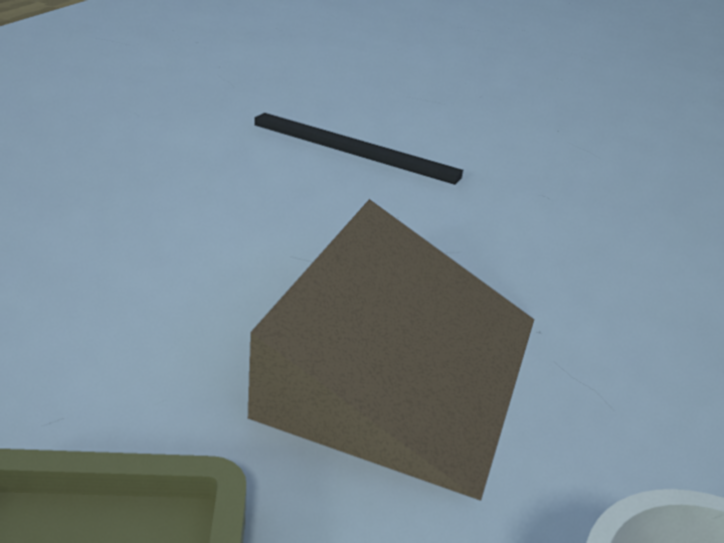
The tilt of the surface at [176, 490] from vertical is 0°.
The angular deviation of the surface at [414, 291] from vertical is 66°.
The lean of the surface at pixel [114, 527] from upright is 90°.
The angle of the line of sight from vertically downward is 59°.
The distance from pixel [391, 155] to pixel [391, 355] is 19.6 centimeters.
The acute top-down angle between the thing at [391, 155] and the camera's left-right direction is 27°.
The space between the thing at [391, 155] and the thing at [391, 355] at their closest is 10.8 centimeters.
